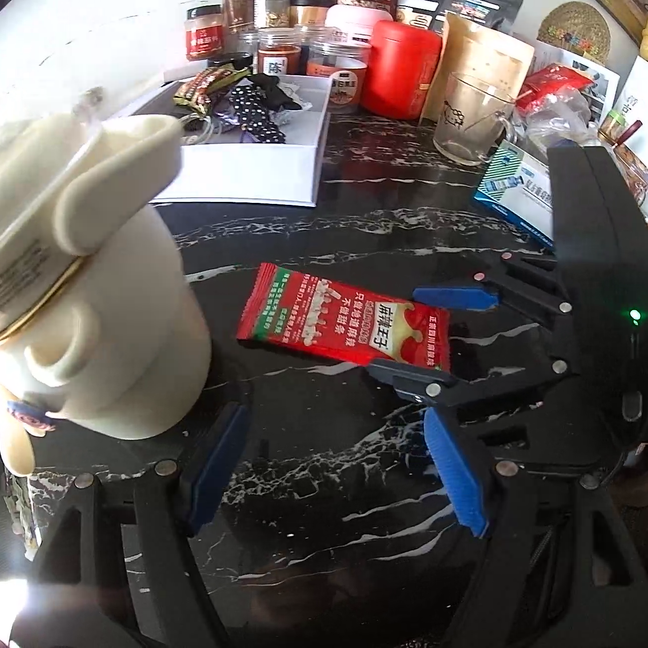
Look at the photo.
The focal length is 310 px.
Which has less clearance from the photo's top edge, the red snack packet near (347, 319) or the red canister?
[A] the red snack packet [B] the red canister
[B]
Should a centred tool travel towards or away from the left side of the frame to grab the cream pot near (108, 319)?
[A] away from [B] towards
[B]
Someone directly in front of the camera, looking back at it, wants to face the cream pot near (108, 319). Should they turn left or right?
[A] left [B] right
[B]
